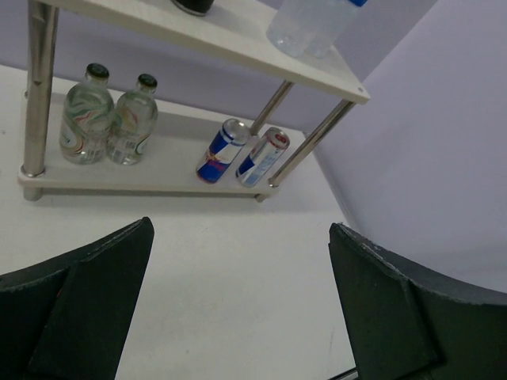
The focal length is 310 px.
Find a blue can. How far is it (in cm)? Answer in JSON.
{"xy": [233, 134], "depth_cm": 53.4}
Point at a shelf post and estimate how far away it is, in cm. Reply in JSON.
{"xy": [43, 16], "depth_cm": 28.9}
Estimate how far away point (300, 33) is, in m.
0.435
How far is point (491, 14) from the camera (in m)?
0.708
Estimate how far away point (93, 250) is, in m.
0.102
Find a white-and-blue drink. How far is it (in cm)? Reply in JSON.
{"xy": [275, 142], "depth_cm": 58.3}
